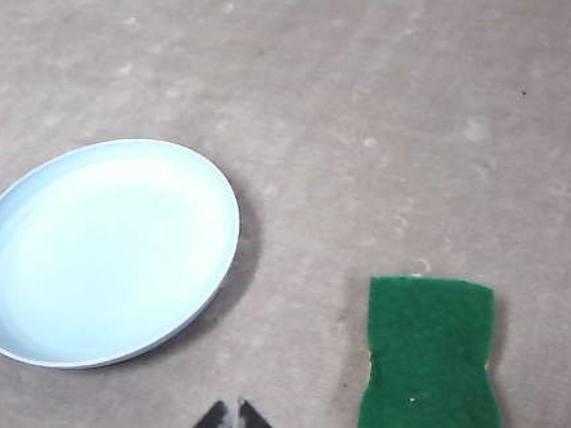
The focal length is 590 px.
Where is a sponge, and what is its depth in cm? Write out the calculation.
Position in the image: (429, 372)
Opposite edges: (371, 368), (491, 379)
Apparent size = √((491 − 371)² + (379 − 368)²) = 121 px
True size ≈ 6.2 cm
Distance = focal length × true size ÷ apparent size = 590 × 6.2 ÷ 121 = 30.2 cm
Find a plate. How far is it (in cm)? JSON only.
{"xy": [101, 251], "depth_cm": 43.2}
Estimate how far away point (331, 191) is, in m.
0.43
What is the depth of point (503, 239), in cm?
38.5
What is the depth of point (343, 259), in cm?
39.9
